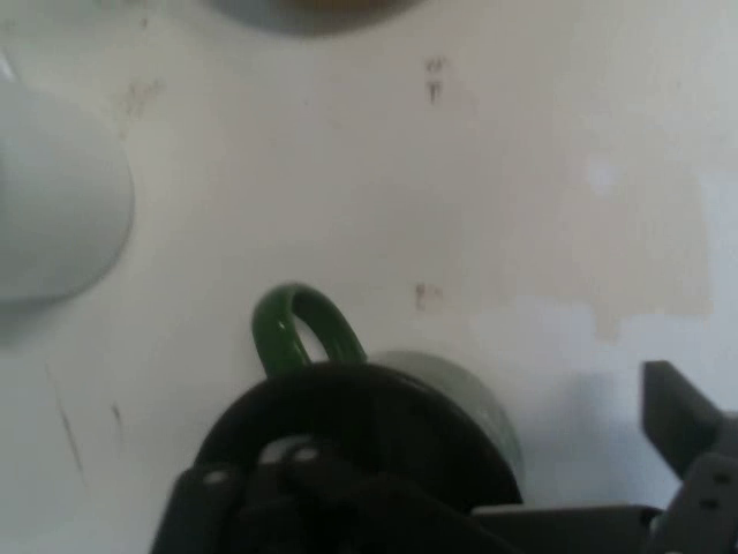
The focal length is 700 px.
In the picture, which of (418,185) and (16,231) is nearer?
(16,231)

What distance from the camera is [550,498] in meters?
0.240

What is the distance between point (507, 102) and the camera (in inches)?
9.34

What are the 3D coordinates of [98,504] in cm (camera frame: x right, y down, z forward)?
(-11.0, 9.3, 28.5)

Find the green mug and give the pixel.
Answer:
(461, 398)

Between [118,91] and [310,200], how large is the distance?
90mm

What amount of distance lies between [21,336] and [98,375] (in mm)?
39

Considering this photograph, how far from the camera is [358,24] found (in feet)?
0.815

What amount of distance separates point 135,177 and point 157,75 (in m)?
0.040

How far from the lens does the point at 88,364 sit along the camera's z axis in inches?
11.16

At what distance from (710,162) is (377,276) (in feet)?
0.377

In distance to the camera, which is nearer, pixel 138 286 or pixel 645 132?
pixel 645 132

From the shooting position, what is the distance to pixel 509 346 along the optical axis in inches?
9.49

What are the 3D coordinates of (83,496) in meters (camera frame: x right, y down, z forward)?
(-0.117, 0.090, 0.287)

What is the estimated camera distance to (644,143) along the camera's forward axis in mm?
227

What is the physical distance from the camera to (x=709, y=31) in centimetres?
22.1

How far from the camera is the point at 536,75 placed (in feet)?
0.769

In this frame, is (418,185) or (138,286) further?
(138,286)
